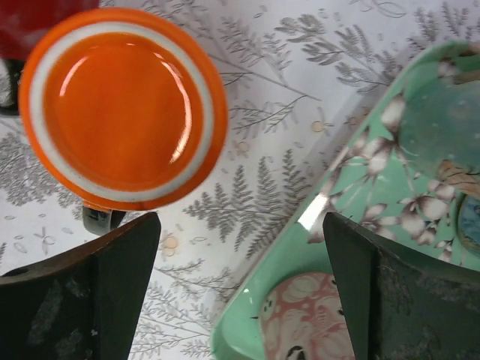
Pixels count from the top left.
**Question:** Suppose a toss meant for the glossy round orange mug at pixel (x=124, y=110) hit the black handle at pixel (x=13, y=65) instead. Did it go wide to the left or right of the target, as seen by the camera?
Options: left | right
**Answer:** left

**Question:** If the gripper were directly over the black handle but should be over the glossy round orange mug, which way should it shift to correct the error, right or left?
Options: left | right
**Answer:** right

